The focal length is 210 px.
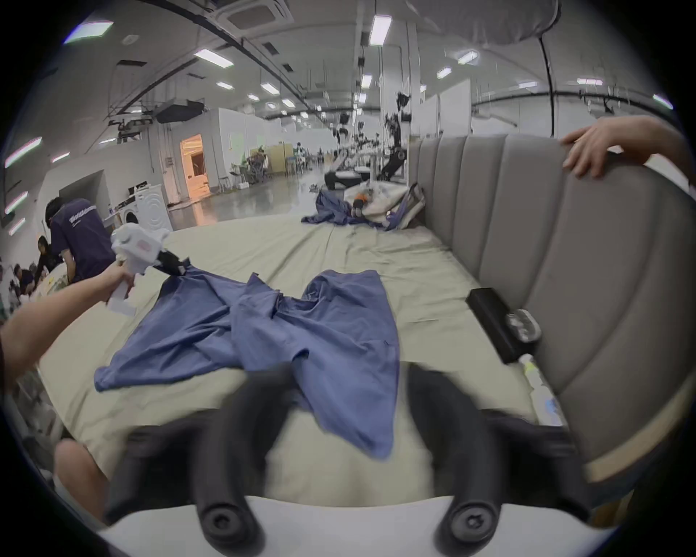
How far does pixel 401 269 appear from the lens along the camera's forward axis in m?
0.490

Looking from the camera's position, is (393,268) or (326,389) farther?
(393,268)

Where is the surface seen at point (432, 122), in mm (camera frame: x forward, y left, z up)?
(2494, -1350, 2488)

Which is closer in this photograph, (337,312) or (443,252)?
(337,312)

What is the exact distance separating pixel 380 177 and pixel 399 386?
2518 millimetres

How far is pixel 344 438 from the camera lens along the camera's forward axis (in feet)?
0.647

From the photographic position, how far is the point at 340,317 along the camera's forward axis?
0.357m

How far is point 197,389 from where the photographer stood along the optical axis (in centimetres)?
23.6

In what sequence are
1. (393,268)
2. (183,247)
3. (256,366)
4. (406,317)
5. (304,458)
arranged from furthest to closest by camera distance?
(183,247) → (393,268) → (406,317) → (256,366) → (304,458)

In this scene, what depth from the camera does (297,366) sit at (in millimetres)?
260

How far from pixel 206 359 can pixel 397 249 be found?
53.2cm

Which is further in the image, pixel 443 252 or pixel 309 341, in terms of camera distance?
pixel 443 252

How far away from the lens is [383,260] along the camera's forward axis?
1.738 ft

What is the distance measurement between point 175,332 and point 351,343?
0.360 meters

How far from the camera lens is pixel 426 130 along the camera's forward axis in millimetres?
2770

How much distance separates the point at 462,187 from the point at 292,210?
2.781m

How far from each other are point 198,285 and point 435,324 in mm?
548

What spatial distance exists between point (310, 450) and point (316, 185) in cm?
456.1

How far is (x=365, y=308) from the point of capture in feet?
1.215

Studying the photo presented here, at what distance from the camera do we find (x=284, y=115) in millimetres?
5551

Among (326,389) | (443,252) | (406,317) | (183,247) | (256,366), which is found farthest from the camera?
(183,247)

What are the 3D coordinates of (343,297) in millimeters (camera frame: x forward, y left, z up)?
(396, 8, -35)

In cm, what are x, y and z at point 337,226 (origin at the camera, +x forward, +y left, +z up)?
(77.6, 3.9, 20.3)
